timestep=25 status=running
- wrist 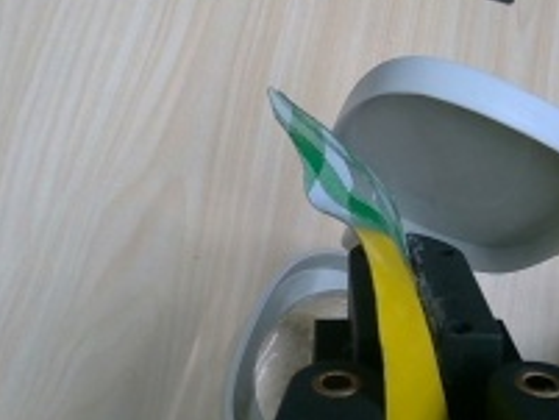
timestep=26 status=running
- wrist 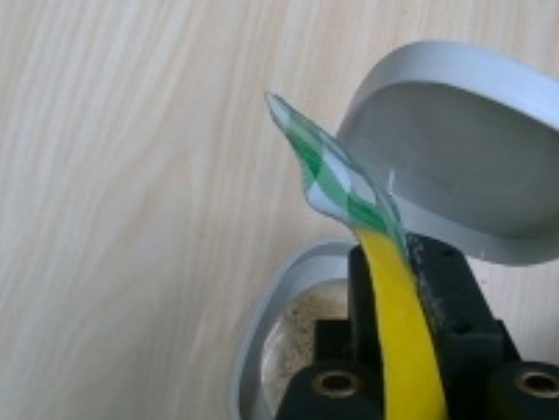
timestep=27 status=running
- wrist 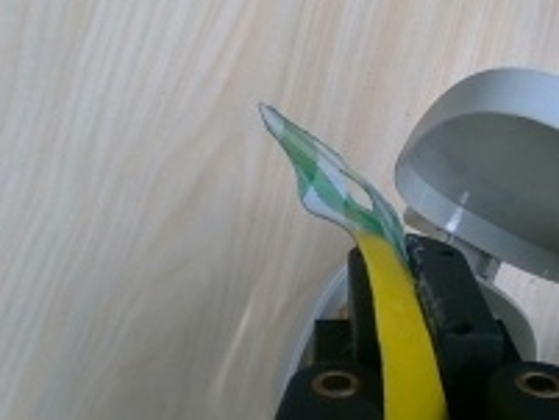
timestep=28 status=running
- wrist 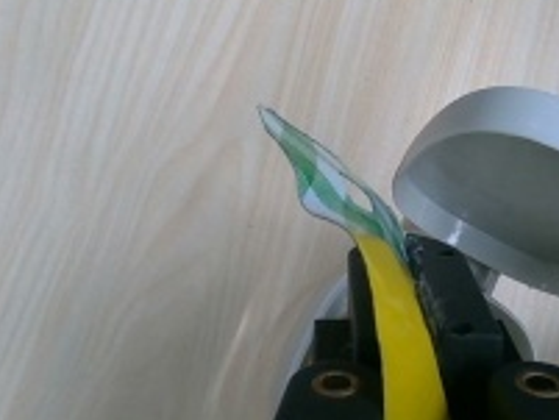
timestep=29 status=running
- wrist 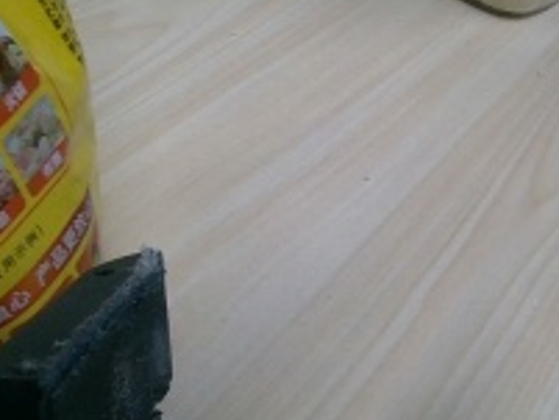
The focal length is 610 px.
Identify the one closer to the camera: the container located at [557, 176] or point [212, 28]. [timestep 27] The container located at [557, 176], it seems.
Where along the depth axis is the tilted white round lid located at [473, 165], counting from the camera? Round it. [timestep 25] It's about 16 cm away.
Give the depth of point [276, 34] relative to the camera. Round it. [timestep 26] Around 33 cm.
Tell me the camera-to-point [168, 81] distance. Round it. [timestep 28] Depth: 30 cm.
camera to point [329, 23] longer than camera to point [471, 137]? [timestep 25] Yes.
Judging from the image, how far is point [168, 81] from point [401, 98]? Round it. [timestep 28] I get 11 cm.
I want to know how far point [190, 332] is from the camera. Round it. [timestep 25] About 29 cm.
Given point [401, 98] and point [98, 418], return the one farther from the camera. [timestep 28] Point [401, 98] is further away.
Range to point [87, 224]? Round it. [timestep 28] It's about 28 cm away.
